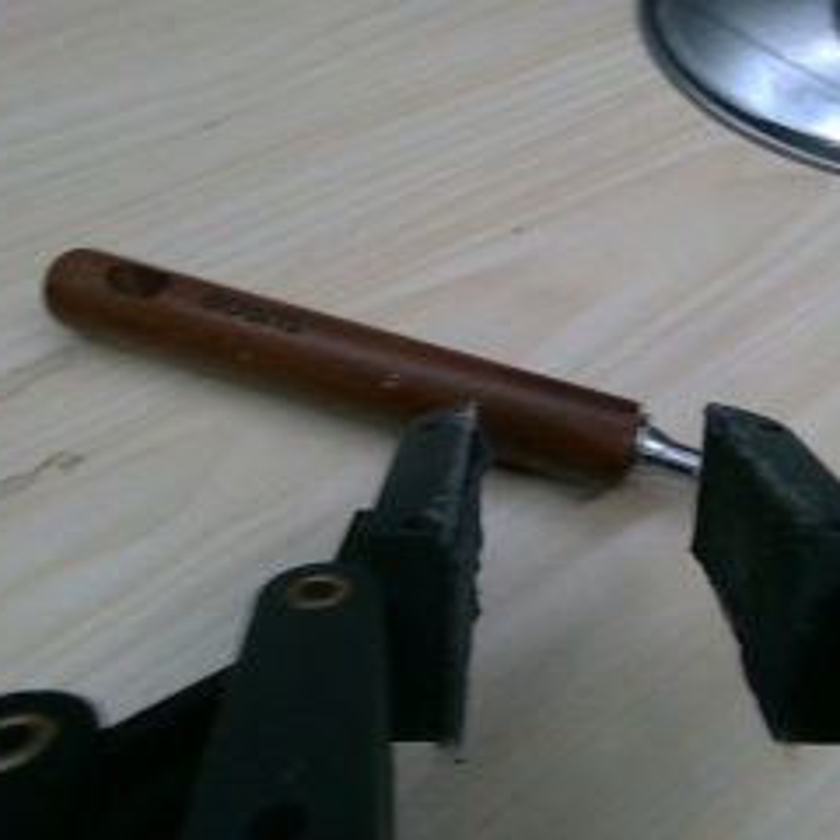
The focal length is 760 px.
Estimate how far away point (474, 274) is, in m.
0.18
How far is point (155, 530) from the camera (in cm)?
14.5
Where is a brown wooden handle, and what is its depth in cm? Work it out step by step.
Pixel: (558, 428)
Endpoints: (48, 284), (630, 448)
Span in pixels = sqrt((630 - 48)^2 + (448 - 284)^2) = 605 px
Physical span ≈ 12.3 cm
Distance from the camera = focal length * physical span / span in pixels = 760 * 12.3 / 605 = 15.5 cm
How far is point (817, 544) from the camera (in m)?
0.07
